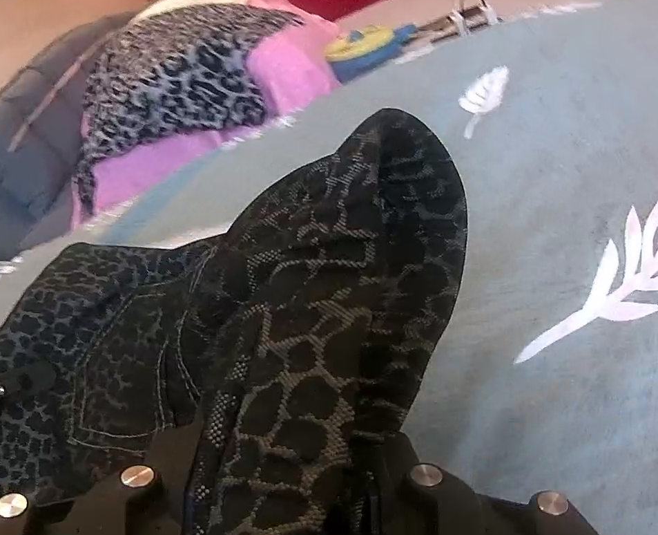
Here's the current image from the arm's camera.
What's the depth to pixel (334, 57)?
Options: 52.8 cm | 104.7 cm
104.7 cm
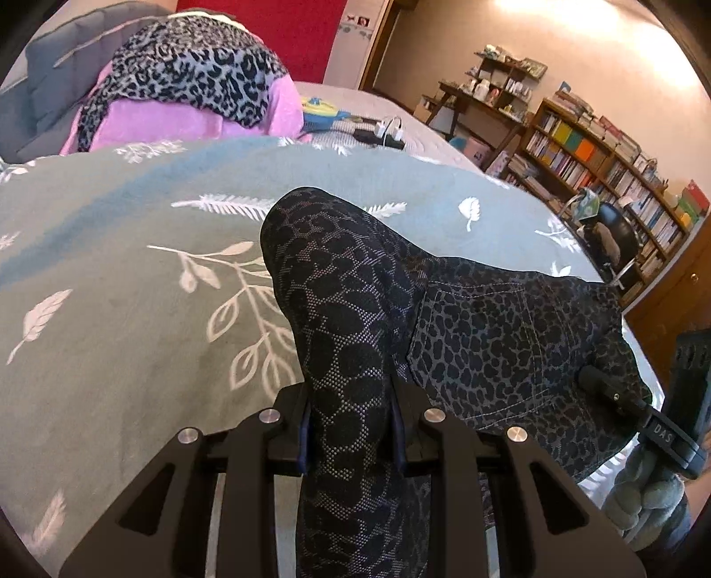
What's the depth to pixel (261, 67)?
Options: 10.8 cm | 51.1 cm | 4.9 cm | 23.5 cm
51.1 cm
